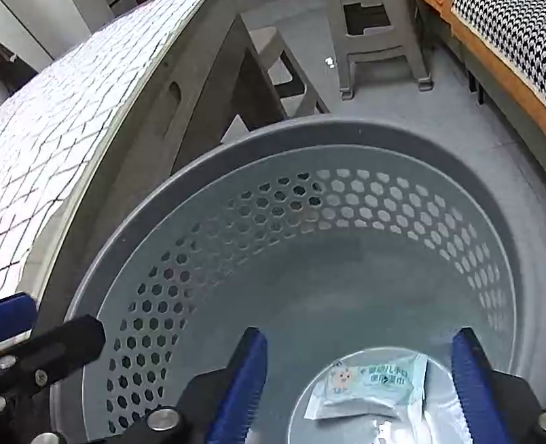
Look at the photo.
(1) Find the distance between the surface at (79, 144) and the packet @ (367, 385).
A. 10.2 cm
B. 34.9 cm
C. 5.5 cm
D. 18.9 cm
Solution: B
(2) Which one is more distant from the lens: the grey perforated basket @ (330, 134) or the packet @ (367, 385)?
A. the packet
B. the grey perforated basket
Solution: A
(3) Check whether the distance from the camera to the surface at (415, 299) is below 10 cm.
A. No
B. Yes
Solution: A
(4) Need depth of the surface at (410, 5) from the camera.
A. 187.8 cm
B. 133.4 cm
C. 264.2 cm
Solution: B
